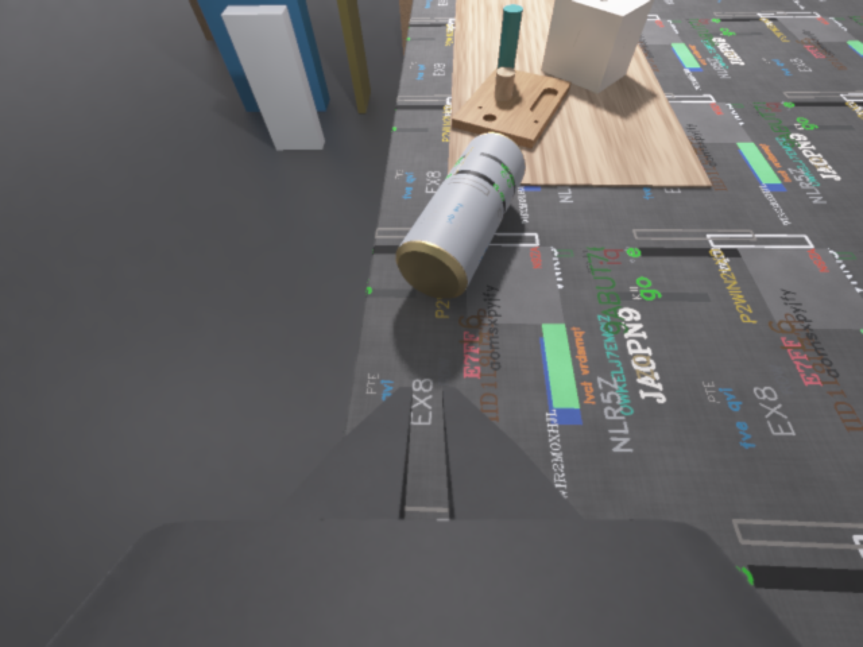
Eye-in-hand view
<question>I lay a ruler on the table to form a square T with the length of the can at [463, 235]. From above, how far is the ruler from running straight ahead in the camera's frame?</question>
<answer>65°</answer>
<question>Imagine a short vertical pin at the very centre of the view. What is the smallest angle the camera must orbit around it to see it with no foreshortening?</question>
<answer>58°</answer>
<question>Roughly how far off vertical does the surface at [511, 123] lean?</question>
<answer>90°</answer>
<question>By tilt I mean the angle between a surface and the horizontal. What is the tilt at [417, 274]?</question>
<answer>90°</answer>
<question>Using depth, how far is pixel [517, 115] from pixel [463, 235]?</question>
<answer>0.220 m</answer>
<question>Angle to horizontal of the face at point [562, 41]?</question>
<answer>90°</answer>
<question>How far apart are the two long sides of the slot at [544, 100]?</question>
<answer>0.017 m</answer>
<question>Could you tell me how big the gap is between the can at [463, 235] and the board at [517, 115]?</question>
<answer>0.069 m</answer>
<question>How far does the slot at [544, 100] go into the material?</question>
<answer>0.005 m</answer>
